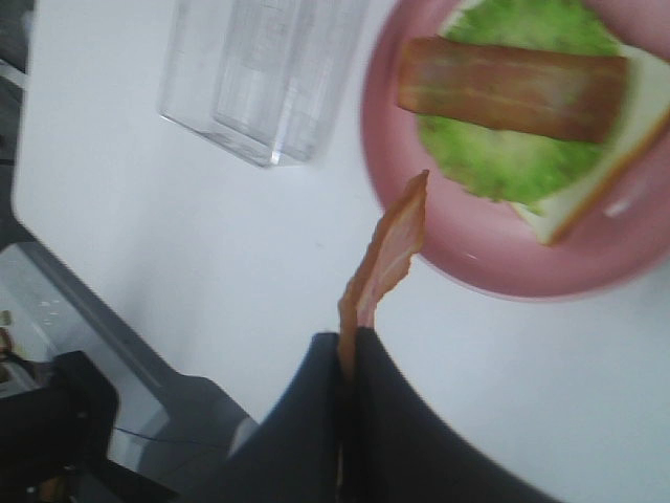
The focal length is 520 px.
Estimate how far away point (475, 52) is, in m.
0.30
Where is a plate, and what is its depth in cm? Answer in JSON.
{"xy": [477, 241], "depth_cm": 32.5}
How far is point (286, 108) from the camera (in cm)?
41.8
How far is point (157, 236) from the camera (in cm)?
53.4
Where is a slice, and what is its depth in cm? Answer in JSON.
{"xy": [645, 114], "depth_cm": 25.8}
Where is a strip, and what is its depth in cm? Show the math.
Position in the image: (555, 94)
Endpoints: (399, 77), (621, 101)
Size in pixels = √((621 - 399)² + (101 - 77)²) = 223 px
Real size ≈ 12.1 cm
Depth = focal length · real size / size in pixels = 520 · 12.1 / 223 = 28.2 cm
